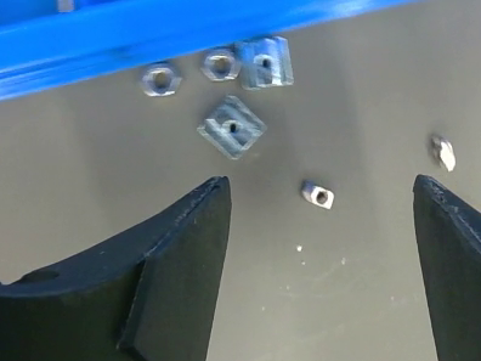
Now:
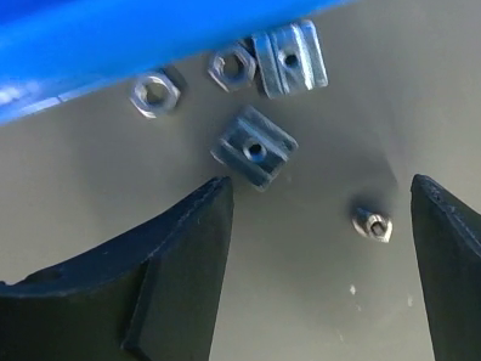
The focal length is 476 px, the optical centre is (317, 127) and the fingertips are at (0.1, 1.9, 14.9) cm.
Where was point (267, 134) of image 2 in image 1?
[243, 117]
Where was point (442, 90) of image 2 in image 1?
[377, 96]
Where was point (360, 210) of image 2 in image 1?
[308, 182]
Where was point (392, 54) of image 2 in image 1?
[342, 66]
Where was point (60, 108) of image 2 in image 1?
[78, 86]
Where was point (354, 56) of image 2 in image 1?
[313, 65]
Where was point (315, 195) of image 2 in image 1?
[275, 167]
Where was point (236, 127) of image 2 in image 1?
[220, 109]
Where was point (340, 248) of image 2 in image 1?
[291, 212]
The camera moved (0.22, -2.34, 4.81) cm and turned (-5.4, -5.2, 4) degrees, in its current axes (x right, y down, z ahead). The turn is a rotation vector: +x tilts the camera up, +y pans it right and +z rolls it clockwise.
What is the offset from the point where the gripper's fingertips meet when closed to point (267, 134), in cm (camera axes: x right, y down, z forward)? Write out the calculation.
Same point in image 1: (243, 117)
Lens distortion: small
Without the rotation = (243, 117) rotated by (5.4, 5.2, -4) degrees = (284, 76)
Disparity in y = 76 - 134 = -58 px
Pixels from centre = 76 - 127 = -51 px
Depth = (focal length * move down - pixels from centre * move ahead) / disparity = (476 * (-2.34) - (-51) * 4.81) / (-58) = (-1113.84 - (-245.31)) / (-58) = -868.53 / (-58) = 15.0 cm
Right of the camera = (x - centre x) * depth / focal length = (267 - 317) * 15.0 / 476 = -1.6 cm
Down from the camera = (y - centre y) * depth / focal length = (134 - 127) * 15.0 / 476 = 0.2 cm
From the fingertips = (right, down, depth) - fingertips = (-1.6, 0.2, 15.0) - (0.1, 1.9, 14.9) = (-1.7, -1.7, 0.1) cm
Between the fingers? maybe
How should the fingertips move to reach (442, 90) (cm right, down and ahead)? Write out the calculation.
Same point in image 1: (377, 96)
Lens distortion: small
Without the rotation = (377, 96) rotated by (5.4, 5.2, -4) degrees = (418, 44)
Disparity in y = 44 - 90 = -46 px
Pixels from centre = 44 - 127 = -83 px
Depth = (focal length * move down - pixels from centre * move ahead) / disparity = (476 * (-2.34) - (-83) * 4.81) / (-46) = (-1113.84 - (-399.23)) / (-46) = -714.61 / (-46) = 15.5 cm
Right of the camera = (x - centre x) * depth / focal length = (442 - 317) * 15.5 / 476 = 4.1 cm
Down from the camera = (y - centre y) * depth / focal length = (90 - 127) * 15.5 / 476 = -1.2 cm
From the fingertips = (right, down, depth) - fingertips = (4.1, -1.2, 15.5) - (0.1, 1.9, 14.9) = (4.0, -3.1, 0.6) cm
Between the fingers? no
